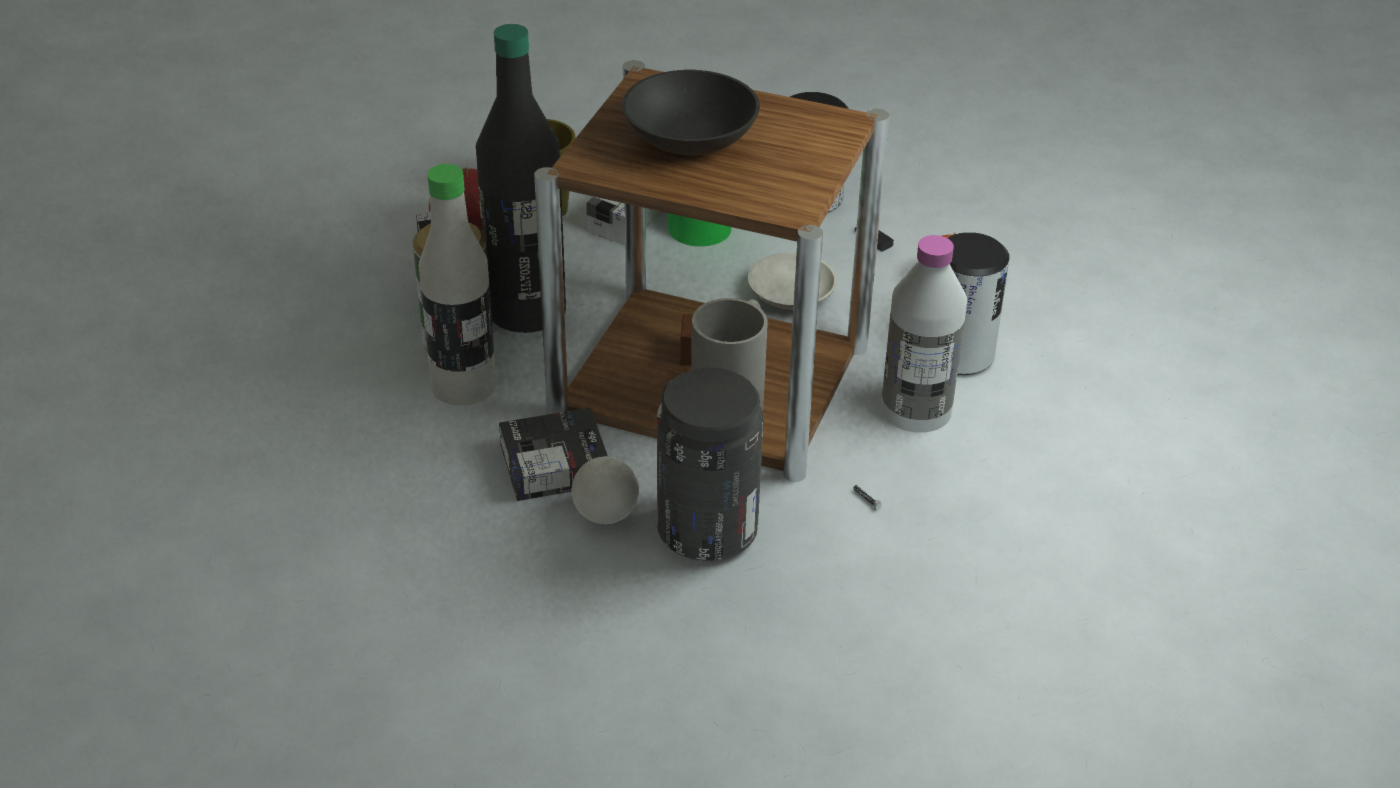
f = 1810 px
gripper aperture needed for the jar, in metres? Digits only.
0.08
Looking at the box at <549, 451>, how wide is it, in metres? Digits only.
0.09
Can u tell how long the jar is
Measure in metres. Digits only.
0.16
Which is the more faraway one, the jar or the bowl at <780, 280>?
bowl
